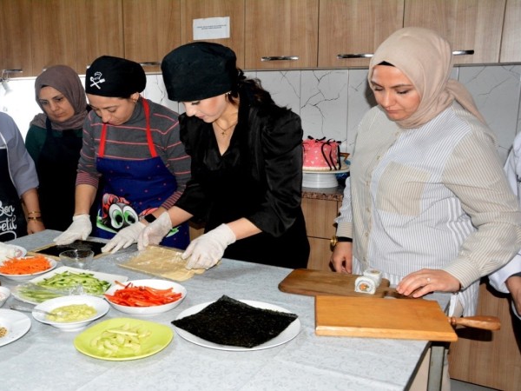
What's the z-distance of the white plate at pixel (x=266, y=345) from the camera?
1552 mm
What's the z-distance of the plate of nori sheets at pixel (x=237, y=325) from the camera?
1644 mm
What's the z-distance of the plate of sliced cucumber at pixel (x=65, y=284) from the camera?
1886 mm
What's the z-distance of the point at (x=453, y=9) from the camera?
2775 mm
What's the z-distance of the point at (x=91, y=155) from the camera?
2659 mm
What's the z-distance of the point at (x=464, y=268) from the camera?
1812 mm
